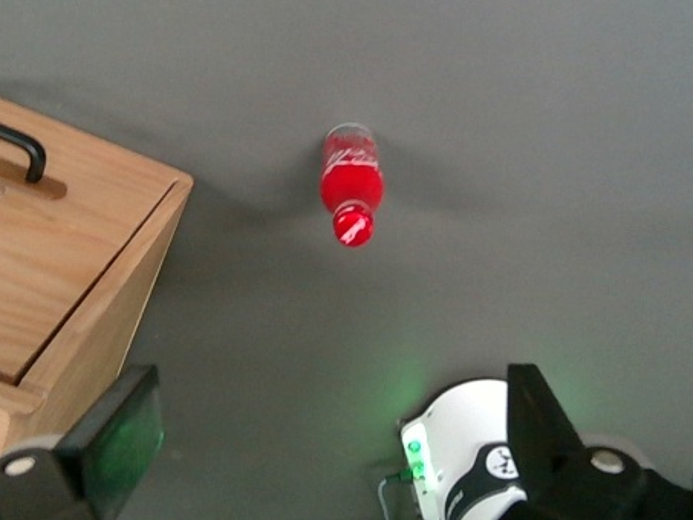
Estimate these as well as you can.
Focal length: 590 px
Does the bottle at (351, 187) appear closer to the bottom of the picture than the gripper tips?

no

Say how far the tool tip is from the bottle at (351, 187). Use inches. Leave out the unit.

11.8

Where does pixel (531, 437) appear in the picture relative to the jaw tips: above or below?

below

